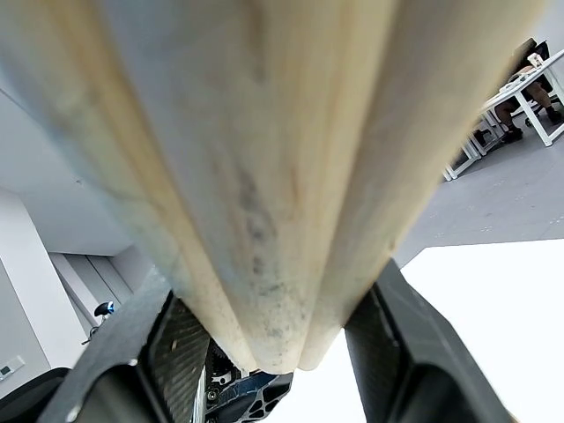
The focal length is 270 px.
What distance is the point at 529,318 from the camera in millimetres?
399

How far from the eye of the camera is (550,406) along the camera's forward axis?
0.283 metres

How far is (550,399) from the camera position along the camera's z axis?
0.289 metres

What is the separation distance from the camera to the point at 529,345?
1.198ft
